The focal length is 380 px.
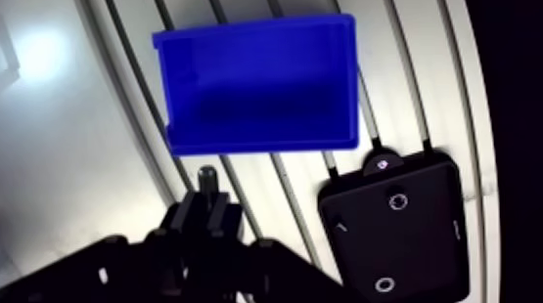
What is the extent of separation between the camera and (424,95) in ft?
1.100

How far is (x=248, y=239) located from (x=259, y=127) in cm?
14.7

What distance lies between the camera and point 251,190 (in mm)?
390

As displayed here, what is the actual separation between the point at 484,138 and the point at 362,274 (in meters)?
0.206

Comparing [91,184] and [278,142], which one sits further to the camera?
[91,184]

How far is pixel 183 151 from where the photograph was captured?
1.005 ft

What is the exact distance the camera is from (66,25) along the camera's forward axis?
13.03 inches

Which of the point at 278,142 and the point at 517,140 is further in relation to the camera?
the point at 517,140

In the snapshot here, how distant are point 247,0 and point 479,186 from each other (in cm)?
30.8

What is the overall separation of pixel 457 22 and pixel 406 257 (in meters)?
0.259

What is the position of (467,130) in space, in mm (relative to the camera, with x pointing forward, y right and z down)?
(347, 200, -23)

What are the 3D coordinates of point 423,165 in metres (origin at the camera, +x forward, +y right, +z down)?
(0.344, 0.147, 0.013)

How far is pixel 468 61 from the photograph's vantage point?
0.318 meters

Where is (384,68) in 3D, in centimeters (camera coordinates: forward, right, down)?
(33.1, 10.5, -7.7)

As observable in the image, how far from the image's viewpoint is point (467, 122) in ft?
1.131

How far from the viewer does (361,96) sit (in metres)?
0.348

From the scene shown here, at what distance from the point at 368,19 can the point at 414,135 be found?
12.2 centimetres

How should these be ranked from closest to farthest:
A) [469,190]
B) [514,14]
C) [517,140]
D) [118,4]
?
[118,4]
[469,190]
[514,14]
[517,140]

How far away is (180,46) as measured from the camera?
1.072 ft

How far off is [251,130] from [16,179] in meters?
0.334

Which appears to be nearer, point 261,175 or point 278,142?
point 278,142

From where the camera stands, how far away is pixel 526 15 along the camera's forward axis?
3.361 ft

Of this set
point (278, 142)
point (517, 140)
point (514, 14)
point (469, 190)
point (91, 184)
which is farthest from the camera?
point (517, 140)
